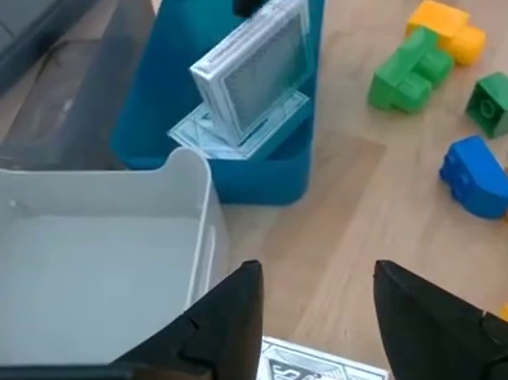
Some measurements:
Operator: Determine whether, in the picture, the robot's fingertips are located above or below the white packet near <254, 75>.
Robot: below
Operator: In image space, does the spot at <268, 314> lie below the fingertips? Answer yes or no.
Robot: yes
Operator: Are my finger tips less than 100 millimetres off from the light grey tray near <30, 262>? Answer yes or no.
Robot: no
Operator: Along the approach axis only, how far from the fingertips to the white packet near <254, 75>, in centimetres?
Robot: 19.1 centimetres
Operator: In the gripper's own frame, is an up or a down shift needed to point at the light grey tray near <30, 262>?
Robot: down
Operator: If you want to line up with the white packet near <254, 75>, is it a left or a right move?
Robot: left
